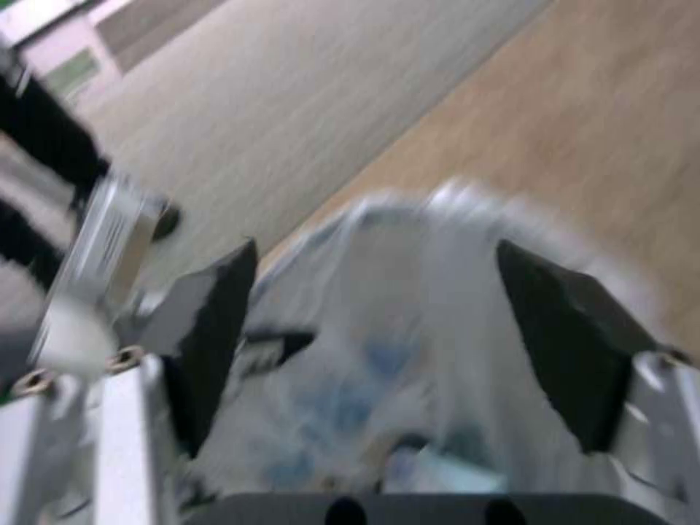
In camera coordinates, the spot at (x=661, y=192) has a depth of 565 mm.
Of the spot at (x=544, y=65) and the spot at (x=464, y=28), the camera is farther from the spot at (x=464, y=28).
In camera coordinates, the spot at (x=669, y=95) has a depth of 672 mm.
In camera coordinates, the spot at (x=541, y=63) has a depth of 879 mm.
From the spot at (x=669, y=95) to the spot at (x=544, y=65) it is 272 mm.
